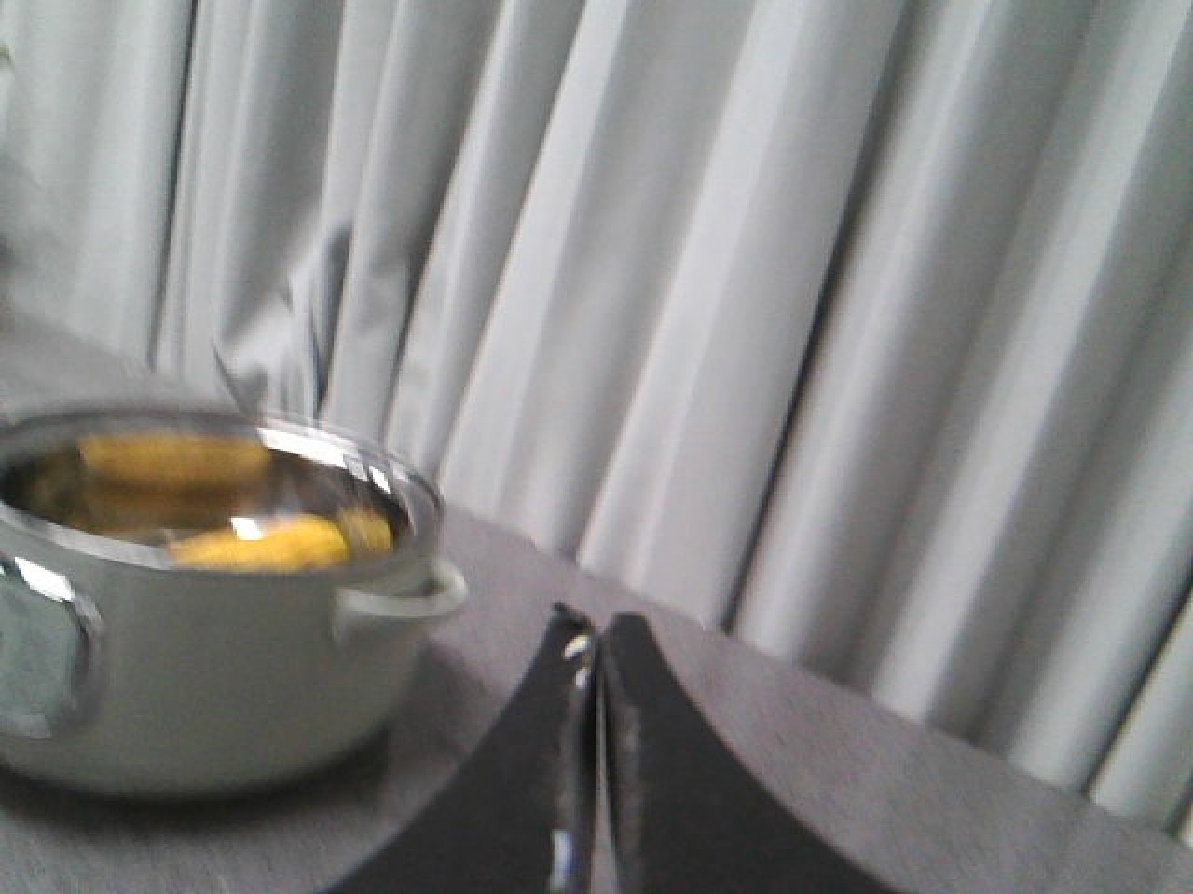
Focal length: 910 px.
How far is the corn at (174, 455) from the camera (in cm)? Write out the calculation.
Physical size ≈ 3.6 cm
Opposite edges: (174, 433), (174, 488)
Apparent size = 488 - 433 = 55 px
Depth = focal length · physical size / apparent size = 910 · 3.6 / 55 = 59.6 cm
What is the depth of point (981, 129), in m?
0.685
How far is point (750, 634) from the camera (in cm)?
80.6
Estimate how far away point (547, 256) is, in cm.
84.4
